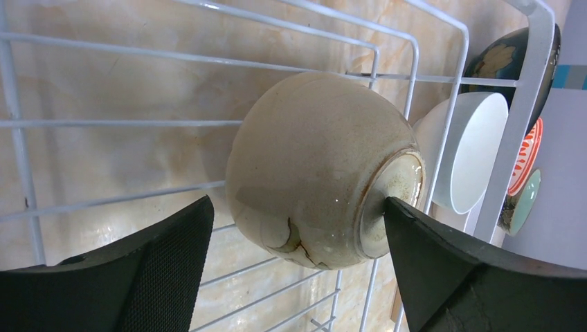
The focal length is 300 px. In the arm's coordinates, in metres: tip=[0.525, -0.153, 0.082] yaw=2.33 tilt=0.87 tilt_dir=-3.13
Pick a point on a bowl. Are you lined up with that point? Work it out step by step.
Bowl: at (324, 157)
Spot straight below the gripper: (298, 204)
Offset right in the image: about -0.002 m
Offset up in the image: about 0.030 m
Image right, in the arm's axes = (cos(yaw), sin(yaw)) = (cos(2.33), sin(2.33)) = (-0.688, 0.725)
Image up, in the arm's axes = (-sin(yaw), cos(yaw)) = (-0.725, -0.688)
Move = offset right * image right + offset up * image up = -0.002 * (-0.688, 0.725) + 0.030 * (-0.725, -0.688) = (-0.020, -0.022) m
New position = tip + move = (0.525, -0.153) + (-0.020, -0.022) = (0.505, -0.175) m
Length of the move = sqrt((-0.020)^2 + (-0.022)^2) = 0.030 m
Lined up (within 0.02 m)? 0.030 >= 0.02, so no
